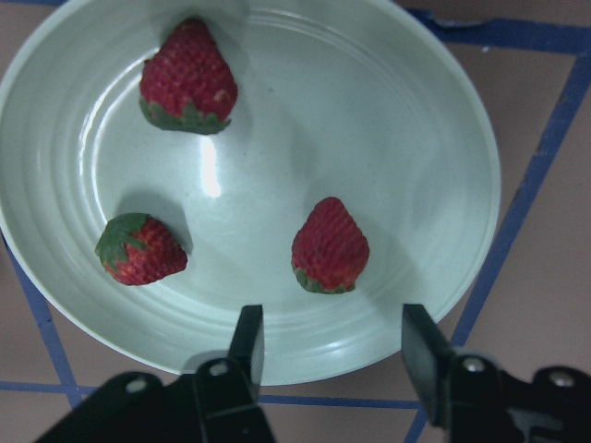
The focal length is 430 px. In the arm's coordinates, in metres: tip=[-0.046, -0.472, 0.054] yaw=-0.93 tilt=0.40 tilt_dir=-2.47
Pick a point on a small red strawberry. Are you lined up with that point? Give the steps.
Small red strawberry: at (329, 248)
Going straight down, the gripper lands at: (330, 276)
Offset right in the picture ≈ 0.000 m
Offset up in the picture ≈ 0.011 m
Picture right, in the arm's axes = (cos(yaw), sin(yaw)) = (cos(-0.93), sin(-0.93)) = (0.598, -0.802)
Picture up, in the arm's axes = (-sin(yaw), cos(yaw)) = (0.802, 0.598)
Move = offset right × picture right + offset up × picture up = 0.000 × (0.598, -0.802) + 0.011 × (0.802, 0.598) = (0.009, 0.007) m
Goal = tip + move = (-0.046, -0.472) + (0.009, 0.007) = (-0.037, -0.465) m
Distance to move = √(0.009² + 0.007²) = 0.011 m
Lined up (within 0.02 m)? 0.011 < 0.02, so yes
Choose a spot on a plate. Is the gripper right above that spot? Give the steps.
Plate: at (357, 111)
Going straight down, the gripper lands at: (330, 276)
Offset right in the picture ≈ 0.011 m
Offset up in the picture ≈ 0.064 m
Picture right, in the arm's axes = (cos(yaw), sin(yaw)) = (cos(-0.93), sin(-0.93)) = (0.598, -0.802)
Picture up, in the arm's axes = (-sin(yaw), cos(yaw)) = (0.802, 0.598)
Move = offset right × picture right + offset up × picture up = 0.011 × (0.598, -0.802) + 0.064 × (0.802, 0.598) = (0.058, 0.029) m
Goal = tip + move = (-0.046, -0.472) + (0.058, 0.029) = (0.012, -0.443) m
Distance to move = √(0.058² + 0.029²) = 0.065 m
Lined up (within 0.02 m)? 0.065 ≥ 0.02, so no
